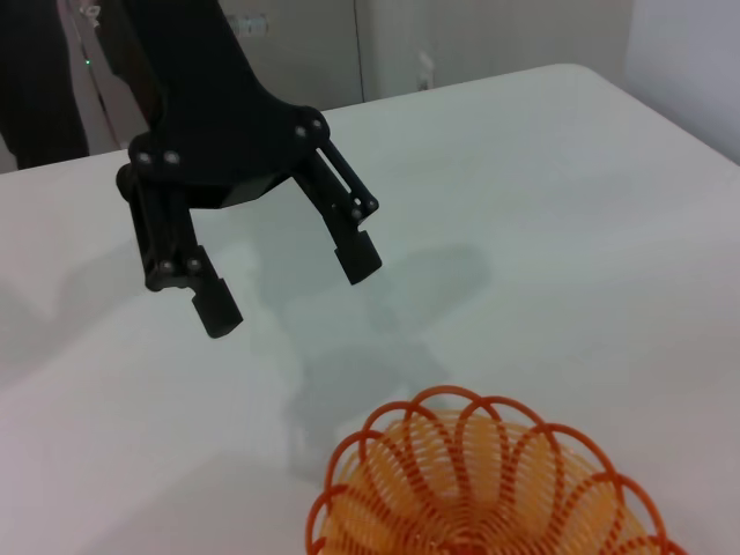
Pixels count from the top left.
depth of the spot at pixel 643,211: 533 mm.
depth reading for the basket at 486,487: 310 mm.
